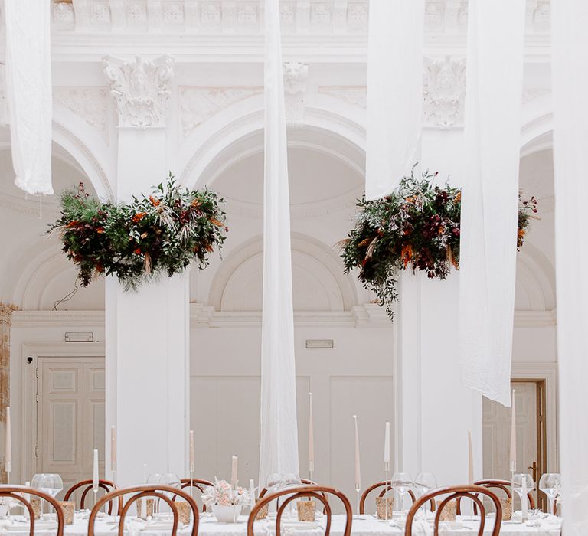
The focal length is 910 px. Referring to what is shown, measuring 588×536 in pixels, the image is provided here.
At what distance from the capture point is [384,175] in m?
3.96

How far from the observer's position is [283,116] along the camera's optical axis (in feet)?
14.2

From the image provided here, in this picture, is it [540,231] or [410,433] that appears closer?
[410,433]

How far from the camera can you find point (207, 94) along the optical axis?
24.5 ft

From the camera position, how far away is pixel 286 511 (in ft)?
17.3

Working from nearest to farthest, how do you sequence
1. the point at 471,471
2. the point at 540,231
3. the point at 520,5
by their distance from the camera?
the point at 520,5 < the point at 471,471 < the point at 540,231

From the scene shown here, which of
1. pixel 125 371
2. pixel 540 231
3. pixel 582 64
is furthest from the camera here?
pixel 540 231

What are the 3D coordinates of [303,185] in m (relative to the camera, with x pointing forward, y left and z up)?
(10.44, -0.11, 0.94)

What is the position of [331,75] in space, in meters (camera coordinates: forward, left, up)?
(7.36, -0.31, 1.56)

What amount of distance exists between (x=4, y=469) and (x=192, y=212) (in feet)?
15.2

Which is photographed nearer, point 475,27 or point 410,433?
point 475,27

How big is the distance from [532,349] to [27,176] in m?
7.52

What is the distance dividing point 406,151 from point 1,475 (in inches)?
293

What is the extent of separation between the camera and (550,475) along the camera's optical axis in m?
5.16

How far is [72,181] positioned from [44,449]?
3.10 metres

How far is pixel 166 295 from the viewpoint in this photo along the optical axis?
7137 mm

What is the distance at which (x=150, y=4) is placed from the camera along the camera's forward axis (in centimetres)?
712

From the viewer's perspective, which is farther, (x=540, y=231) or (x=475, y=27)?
(x=540, y=231)

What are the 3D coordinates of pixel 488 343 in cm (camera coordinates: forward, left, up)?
(379, -81, -31)

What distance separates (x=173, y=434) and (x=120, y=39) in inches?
124

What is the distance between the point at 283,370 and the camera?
4.21m

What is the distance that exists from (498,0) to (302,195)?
685 centimetres

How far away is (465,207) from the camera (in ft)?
12.8
